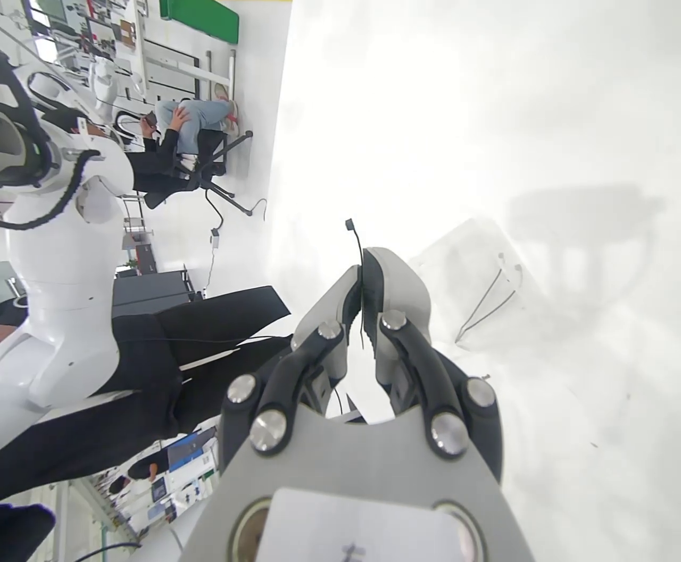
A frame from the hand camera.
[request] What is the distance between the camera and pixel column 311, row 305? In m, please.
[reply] Estimated at 0.422 meters.
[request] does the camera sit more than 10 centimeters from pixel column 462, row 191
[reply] yes
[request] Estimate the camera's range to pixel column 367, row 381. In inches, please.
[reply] 13.4 inches from the camera.
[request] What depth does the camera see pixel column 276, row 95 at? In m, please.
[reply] Looks like 1.687 meters.
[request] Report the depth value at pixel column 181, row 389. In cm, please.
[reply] 60.1 centimeters.
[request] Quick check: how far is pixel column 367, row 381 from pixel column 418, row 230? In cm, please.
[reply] Approximately 23.0 centimeters.
